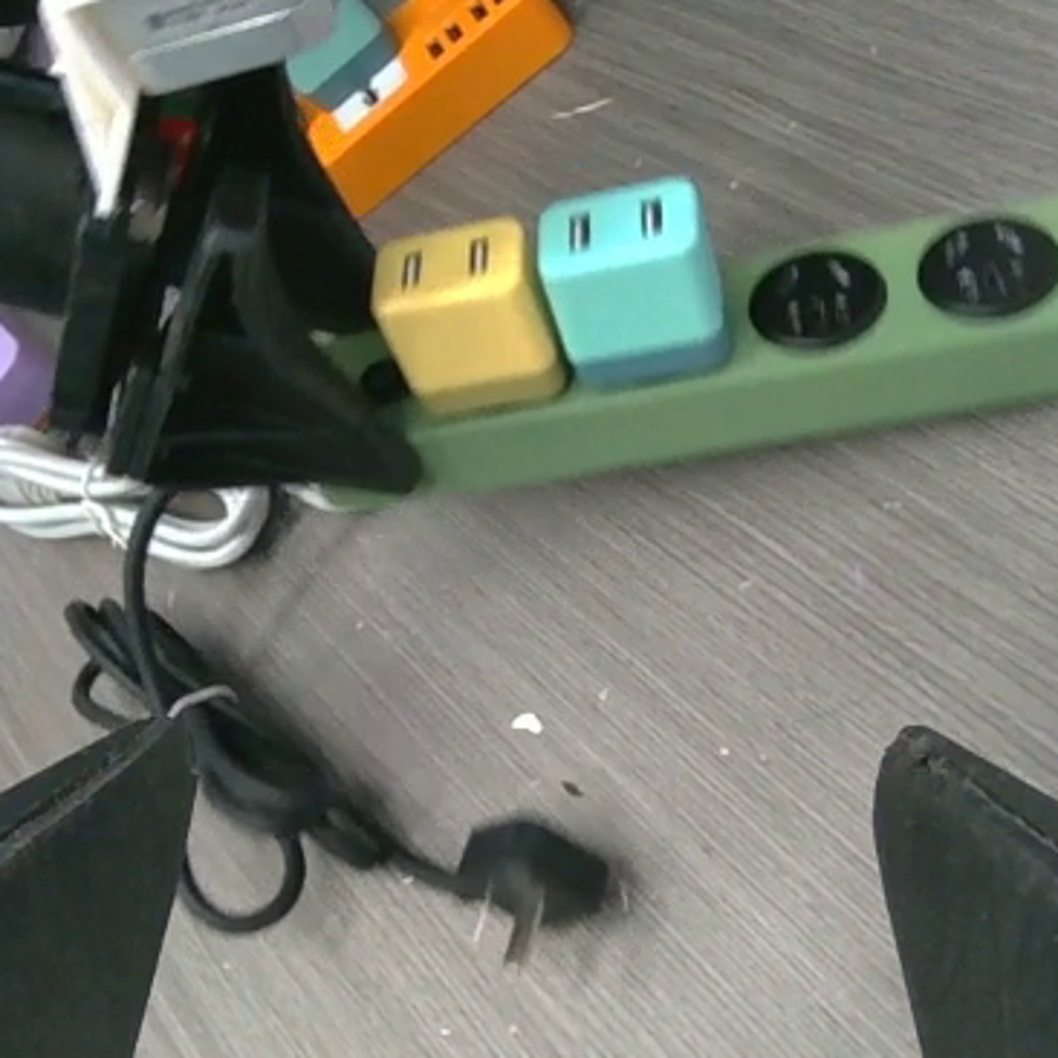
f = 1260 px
In terms of distance from the camera, is the teal plug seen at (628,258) closer or farther than the orange charger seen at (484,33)? Format: JSON
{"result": "closer"}
Does the teal plug span less than 0.02 m in width? Format: JSON
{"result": false}
With respect to the picture, does the teal plug head down or up to reach the orange charger? Format: JSON
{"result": "up"}
